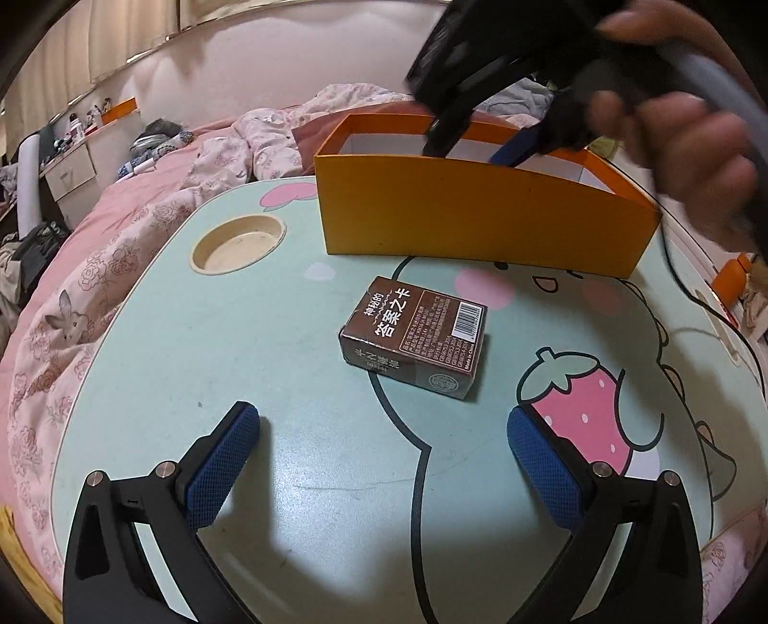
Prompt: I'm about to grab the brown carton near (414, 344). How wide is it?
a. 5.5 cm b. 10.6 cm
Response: a

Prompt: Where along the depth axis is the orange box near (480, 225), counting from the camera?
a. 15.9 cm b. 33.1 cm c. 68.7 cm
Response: a

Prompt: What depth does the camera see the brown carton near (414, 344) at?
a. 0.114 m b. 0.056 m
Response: a

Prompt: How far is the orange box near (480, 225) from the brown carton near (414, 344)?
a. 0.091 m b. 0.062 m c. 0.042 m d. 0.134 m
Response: a

